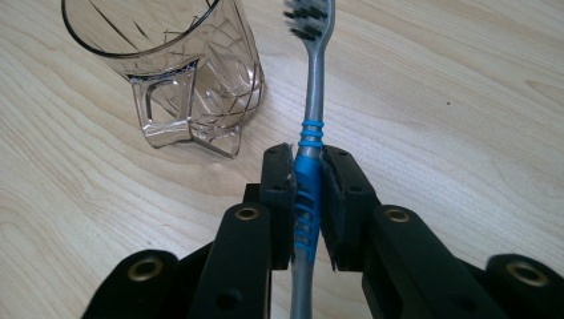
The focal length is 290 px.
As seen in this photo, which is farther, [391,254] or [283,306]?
[283,306]

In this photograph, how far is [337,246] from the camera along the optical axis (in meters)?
0.080

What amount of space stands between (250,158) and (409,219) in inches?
5.57

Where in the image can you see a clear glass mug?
(177, 73)

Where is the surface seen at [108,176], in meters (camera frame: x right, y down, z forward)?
(-0.128, 0.013, 0.213)

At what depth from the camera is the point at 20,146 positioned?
23.1cm

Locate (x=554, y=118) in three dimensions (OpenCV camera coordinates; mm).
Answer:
(172, -25, 181)

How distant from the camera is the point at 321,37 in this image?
0.322 feet

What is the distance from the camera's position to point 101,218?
205 millimetres

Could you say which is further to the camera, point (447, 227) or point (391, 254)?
point (447, 227)

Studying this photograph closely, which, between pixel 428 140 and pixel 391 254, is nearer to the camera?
pixel 391 254

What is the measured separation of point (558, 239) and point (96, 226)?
291mm

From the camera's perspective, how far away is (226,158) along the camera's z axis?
0.667ft

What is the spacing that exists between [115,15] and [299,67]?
12.0cm

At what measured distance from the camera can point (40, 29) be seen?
26.4 cm

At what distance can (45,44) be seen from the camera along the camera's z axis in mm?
258

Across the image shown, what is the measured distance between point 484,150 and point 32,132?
336 millimetres

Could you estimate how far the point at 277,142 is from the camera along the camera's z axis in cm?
20.2
